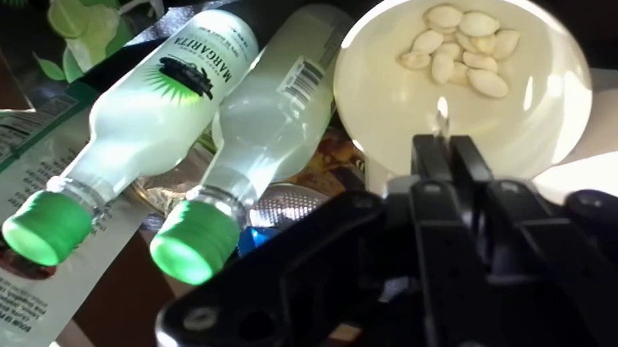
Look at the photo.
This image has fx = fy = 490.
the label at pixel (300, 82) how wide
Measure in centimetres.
1.5 cm
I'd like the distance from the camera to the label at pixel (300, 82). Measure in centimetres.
21.7 cm
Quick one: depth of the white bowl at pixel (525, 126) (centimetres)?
24.7 cm
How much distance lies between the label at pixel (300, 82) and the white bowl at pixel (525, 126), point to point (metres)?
0.116 m
